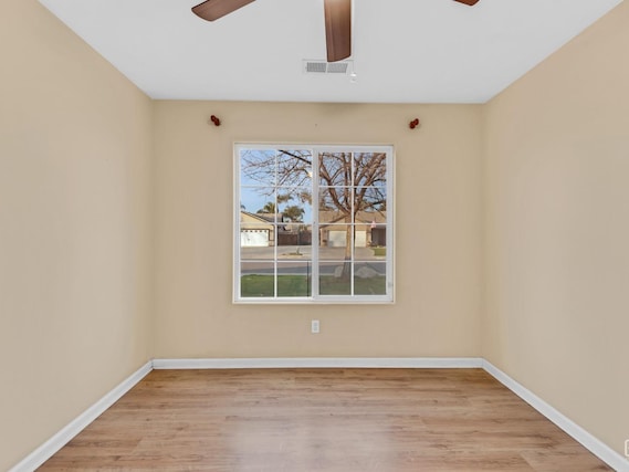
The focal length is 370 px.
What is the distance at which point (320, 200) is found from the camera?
3.51 metres

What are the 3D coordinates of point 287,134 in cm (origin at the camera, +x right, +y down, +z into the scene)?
(-25, -94, 343)

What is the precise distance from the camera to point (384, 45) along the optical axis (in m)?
2.40

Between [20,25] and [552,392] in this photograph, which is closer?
[20,25]

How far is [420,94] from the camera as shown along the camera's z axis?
10.6 feet

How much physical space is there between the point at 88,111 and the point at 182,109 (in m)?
1.05

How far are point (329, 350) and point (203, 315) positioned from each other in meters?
1.20

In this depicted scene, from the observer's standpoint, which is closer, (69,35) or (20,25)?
(20,25)

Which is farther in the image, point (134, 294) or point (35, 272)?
point (134, 294)

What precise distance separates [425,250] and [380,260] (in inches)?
16.4

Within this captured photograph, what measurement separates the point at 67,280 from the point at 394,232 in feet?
8.41

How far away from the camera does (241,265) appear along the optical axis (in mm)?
3489

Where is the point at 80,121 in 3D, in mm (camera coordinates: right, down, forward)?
(-1480, -726, 2349)

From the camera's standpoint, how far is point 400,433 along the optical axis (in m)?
2.32

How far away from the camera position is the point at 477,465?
2.02 m

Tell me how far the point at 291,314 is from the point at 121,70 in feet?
7.93

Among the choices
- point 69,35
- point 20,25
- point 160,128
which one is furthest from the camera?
point 160,128

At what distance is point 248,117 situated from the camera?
11.2ft

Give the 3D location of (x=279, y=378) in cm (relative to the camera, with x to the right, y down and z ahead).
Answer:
(-30, 121, 317)

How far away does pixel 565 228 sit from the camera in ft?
7.82

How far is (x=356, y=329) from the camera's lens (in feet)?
11.3

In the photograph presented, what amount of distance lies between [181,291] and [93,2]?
2248 millimetres

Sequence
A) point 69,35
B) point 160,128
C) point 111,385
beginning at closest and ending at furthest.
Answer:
1. point 69,35
2. point 111,385
3. point 160,128
